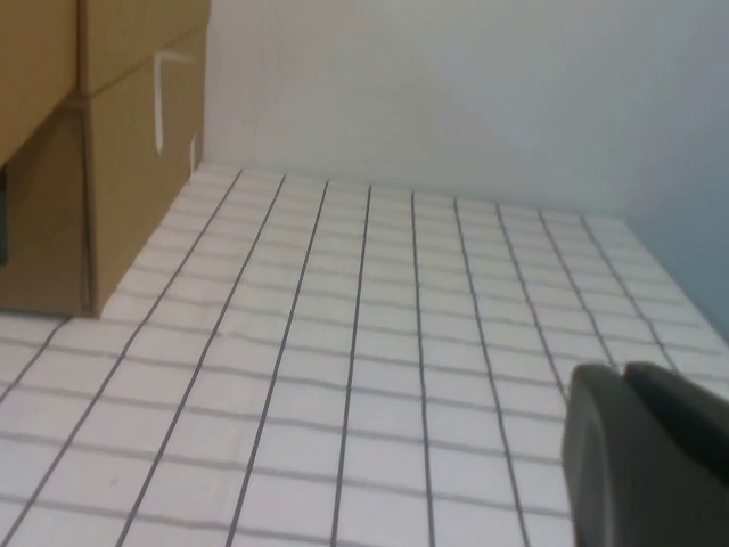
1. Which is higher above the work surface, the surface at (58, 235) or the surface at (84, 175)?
the surface at (84, 175)
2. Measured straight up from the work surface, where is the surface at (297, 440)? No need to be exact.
0 centimetres
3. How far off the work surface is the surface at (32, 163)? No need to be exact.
11 centimetres
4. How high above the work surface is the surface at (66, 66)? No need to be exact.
17 centimetres
